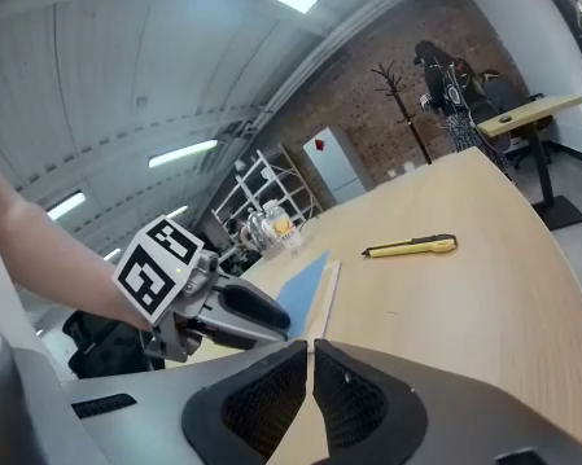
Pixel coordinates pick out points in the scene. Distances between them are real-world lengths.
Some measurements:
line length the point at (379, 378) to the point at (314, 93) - 375 centimetres.
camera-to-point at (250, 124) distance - 360 centimetres.
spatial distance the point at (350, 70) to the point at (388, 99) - 72 centimetres.
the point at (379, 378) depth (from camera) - 6 centimetres.
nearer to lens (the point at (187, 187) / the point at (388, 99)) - The point at (388, 99).
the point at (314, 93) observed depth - 293 centimetres.
